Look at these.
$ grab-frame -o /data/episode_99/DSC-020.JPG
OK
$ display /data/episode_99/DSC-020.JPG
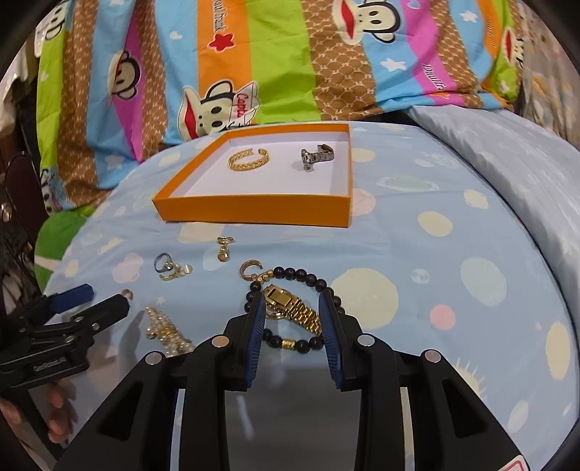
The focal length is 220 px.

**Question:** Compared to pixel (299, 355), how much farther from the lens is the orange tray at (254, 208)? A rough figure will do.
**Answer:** 71 millimeters.

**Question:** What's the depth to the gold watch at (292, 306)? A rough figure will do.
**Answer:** 132 millimeters.

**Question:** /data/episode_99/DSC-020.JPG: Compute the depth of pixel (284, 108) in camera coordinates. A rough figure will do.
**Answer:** 443 millimeters.

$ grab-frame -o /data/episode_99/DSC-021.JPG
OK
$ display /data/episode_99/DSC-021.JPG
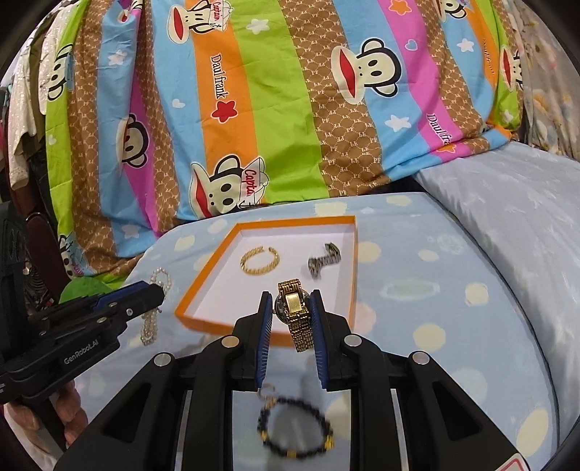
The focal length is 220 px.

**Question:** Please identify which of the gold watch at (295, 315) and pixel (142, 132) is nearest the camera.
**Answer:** The gold watch at (295, 315).

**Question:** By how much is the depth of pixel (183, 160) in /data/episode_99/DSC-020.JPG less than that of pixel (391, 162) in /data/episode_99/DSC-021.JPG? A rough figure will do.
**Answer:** 75 millimeters.

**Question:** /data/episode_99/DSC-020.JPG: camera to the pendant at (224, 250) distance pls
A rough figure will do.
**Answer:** 182 millimeters.

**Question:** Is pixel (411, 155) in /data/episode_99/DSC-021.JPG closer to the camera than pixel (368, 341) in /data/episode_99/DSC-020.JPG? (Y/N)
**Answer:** N.

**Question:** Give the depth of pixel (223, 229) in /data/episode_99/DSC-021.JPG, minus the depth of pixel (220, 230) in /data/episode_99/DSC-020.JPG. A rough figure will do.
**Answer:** 244 millimeters.

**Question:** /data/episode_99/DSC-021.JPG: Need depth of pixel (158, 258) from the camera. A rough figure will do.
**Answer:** 427 millimeters.

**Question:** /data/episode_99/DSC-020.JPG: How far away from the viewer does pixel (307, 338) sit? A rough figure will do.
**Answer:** 128 millimeters.

